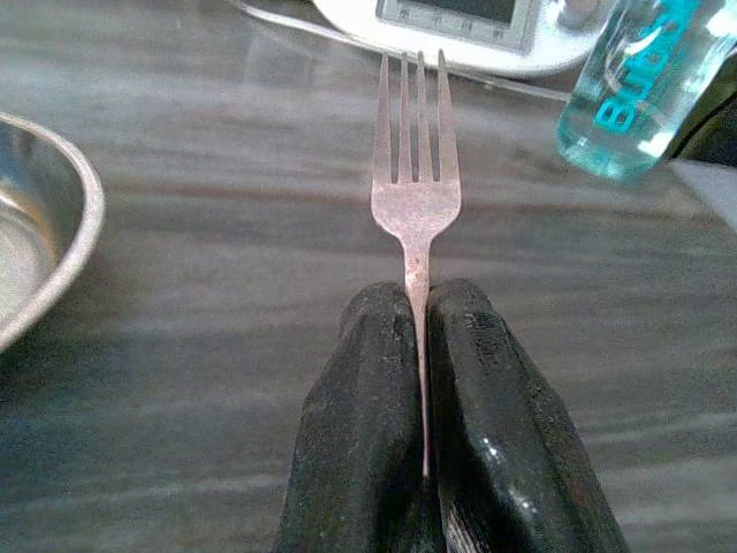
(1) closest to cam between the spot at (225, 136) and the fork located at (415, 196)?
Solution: the fork located at (415, 196)
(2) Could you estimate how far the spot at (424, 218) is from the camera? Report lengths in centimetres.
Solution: 12 cm
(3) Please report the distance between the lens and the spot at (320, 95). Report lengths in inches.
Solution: 12 in
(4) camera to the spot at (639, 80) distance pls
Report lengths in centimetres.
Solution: 26 cm
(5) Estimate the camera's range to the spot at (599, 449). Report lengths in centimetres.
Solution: 14 cm
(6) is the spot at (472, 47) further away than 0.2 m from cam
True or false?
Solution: true
